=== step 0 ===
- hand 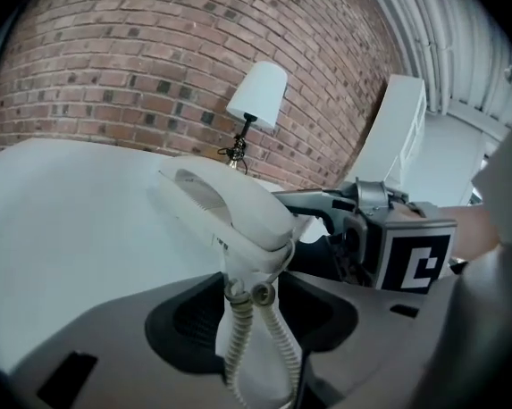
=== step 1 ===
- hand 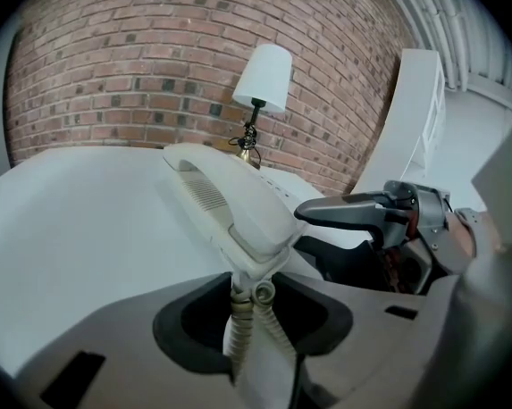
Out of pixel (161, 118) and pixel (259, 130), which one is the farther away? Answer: Pixel (259, 130).
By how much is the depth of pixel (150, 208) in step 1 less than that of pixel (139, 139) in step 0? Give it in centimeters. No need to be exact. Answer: 17 centimetres.
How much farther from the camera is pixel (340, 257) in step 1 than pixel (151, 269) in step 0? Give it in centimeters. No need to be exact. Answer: 2 centimetres.
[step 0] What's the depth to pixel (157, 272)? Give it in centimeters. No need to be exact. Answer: Roughly 12 centimetres.
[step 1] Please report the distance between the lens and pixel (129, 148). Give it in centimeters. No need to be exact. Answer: Roughly 34 centimetres.
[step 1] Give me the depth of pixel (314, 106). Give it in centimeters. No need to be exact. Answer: Roughly 50 centimetres.
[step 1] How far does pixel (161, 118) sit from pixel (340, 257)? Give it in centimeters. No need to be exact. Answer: Roughly 59 centimetres.
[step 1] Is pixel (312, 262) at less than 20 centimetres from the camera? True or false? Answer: True.
